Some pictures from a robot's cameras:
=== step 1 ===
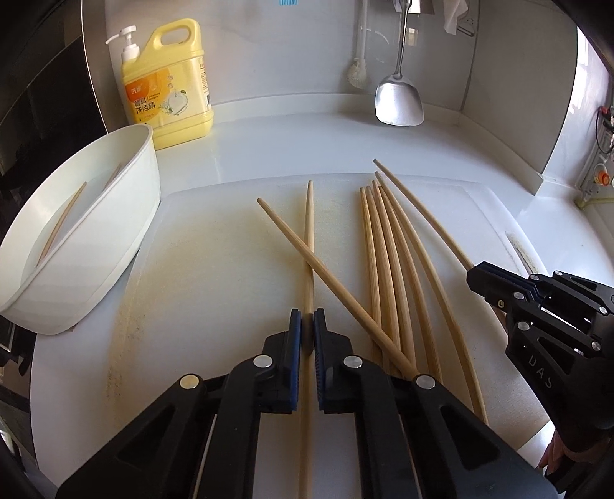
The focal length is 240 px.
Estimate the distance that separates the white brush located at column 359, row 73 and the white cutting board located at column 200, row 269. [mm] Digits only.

418

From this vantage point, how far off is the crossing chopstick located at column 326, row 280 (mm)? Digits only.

143

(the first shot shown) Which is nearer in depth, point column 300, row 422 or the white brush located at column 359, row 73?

point column 300, row 422

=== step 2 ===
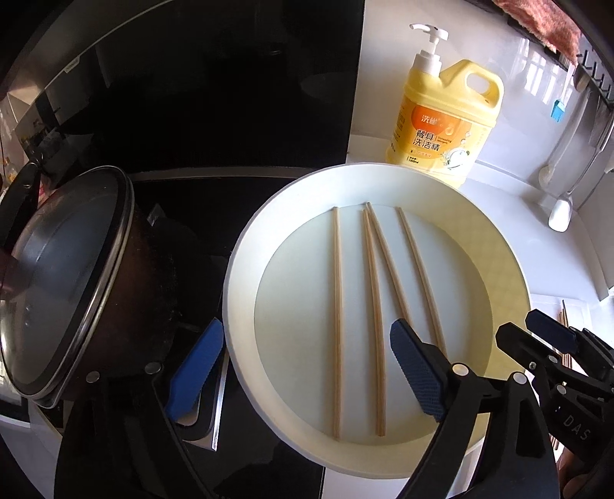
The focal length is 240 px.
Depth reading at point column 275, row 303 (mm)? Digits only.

212

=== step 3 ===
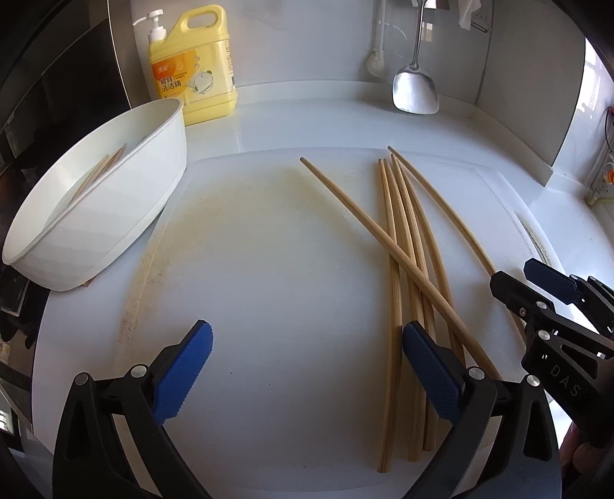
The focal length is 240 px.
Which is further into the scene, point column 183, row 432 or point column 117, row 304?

point column 117, row 304

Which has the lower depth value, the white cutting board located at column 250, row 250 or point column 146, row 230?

white cutting board located at column 250, row 250

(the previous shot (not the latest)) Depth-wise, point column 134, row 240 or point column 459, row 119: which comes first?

point column 134, row 240

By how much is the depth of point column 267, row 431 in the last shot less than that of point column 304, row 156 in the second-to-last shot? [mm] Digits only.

225

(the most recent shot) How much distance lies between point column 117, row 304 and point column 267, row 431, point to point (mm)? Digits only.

143

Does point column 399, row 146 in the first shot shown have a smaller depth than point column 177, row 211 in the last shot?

nope

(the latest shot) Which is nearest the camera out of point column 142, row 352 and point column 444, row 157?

point column 142, row 352

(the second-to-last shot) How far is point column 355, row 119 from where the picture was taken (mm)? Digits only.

329

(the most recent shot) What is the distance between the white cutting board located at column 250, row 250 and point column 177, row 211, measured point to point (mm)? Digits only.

85

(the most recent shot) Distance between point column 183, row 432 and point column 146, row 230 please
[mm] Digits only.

169

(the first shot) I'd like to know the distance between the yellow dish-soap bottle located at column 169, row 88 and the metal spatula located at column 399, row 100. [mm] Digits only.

371

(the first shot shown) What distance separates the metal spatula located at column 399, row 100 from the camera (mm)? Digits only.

313

